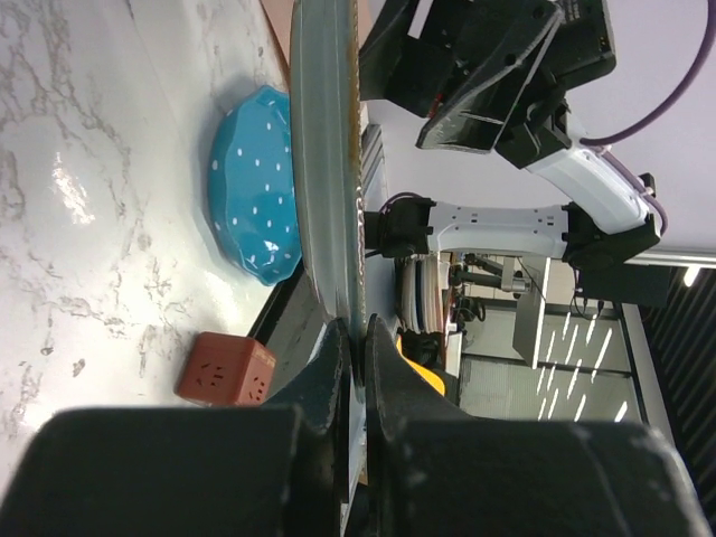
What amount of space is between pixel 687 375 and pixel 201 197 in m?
4.582

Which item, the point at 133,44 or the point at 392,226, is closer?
the point at 133,44

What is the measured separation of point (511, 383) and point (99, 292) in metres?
4.847

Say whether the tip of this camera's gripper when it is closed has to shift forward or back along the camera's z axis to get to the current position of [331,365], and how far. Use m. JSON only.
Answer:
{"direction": "back", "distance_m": 0.051}

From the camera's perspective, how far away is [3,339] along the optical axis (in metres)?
0.224

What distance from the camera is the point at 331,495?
6.0 centimetres

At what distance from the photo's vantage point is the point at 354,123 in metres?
0.098

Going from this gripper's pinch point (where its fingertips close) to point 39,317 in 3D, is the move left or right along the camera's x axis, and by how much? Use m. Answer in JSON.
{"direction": "left", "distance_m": 0.178}

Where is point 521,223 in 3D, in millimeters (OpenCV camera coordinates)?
(222, -66, 617)

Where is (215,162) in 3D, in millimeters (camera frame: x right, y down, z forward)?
(-124, -89, 363)

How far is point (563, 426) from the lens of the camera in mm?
34

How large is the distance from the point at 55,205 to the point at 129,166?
2.39 inches

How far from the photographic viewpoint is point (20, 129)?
0.733ft

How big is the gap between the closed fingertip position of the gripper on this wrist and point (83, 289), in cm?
20.7

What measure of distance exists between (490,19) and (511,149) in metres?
0.150

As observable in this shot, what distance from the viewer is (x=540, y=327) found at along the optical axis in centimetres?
120.7

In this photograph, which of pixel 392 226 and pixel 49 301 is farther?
pixel 392 226

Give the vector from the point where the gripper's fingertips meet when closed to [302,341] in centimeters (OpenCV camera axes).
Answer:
(-8.2, 7.9, 44.9)

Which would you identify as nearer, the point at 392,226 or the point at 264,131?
the point at 264,131

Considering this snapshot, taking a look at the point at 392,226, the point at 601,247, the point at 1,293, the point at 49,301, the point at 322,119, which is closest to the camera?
the point at 322,119

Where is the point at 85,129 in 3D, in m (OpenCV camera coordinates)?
(-0.166, -0.084, 0.259)

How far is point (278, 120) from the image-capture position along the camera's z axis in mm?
466

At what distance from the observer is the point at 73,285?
10.21 inches

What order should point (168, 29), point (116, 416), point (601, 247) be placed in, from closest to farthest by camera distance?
point (116, 416) → point (168, 29) → point (601, 247)

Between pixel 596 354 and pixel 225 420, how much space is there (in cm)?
532.1

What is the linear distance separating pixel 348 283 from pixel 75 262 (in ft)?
0.748

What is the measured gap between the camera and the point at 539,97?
0.397 meters
